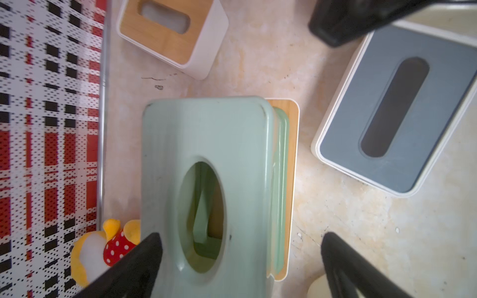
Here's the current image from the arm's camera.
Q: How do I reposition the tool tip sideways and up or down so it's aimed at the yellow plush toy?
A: 0.282 meters to the left, 0.230 meters down
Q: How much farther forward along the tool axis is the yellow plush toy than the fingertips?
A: 0.151 meters
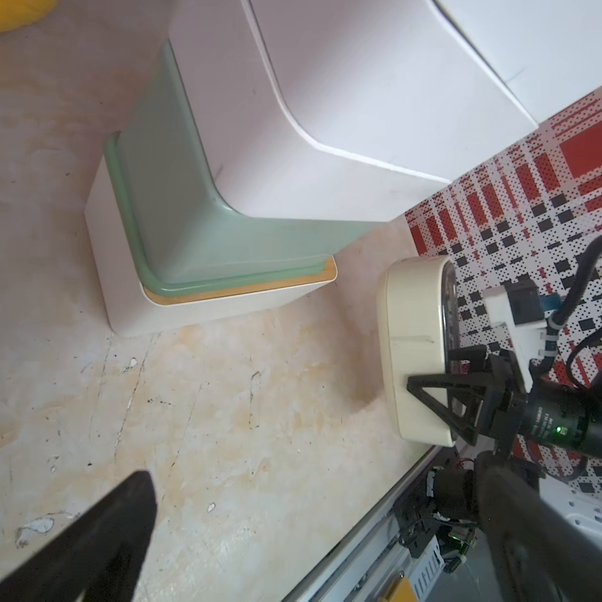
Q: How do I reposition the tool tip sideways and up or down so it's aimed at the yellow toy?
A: 0.266 meters to the left, 0.154 meters up
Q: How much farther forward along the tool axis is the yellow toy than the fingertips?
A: 0.292 meters
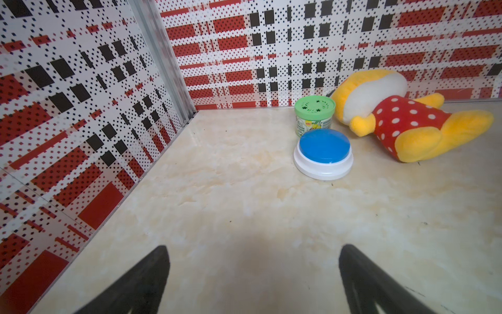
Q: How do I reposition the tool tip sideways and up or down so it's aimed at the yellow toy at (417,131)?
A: 0.202 meters to the right, 0.014 meters up
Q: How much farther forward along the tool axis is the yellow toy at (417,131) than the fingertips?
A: 0.144 meters
